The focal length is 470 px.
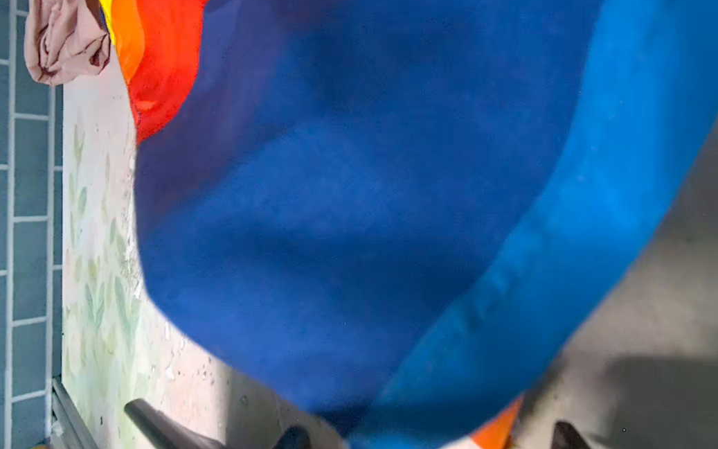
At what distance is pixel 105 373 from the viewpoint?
1.605 ft

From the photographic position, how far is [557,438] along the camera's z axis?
0.286ft

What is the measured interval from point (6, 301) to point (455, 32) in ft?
2.556

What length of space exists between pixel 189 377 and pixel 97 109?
1.010 ft

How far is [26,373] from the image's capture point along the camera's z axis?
714mm

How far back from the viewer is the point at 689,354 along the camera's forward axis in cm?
8.3

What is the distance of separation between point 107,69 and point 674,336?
0.491 m

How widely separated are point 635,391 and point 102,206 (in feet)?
1.626

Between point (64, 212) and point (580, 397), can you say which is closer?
point (580, 397)

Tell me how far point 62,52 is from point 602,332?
1.996 feet

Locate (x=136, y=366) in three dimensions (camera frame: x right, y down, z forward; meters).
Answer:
(-0.170, 0.101, 0.402)

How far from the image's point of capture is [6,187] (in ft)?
2.196

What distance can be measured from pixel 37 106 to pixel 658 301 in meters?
0.779

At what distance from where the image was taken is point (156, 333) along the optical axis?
0.360m

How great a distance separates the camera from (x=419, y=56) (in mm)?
85

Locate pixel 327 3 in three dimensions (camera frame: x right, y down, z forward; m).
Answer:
(-0.007, -0.047, 0.104)

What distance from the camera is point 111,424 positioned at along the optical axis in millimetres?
473

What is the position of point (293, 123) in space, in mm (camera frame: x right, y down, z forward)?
(-13, -20, 102)

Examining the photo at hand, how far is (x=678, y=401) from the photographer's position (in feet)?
0.281

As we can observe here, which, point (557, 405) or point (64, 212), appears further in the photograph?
point (64, 212)
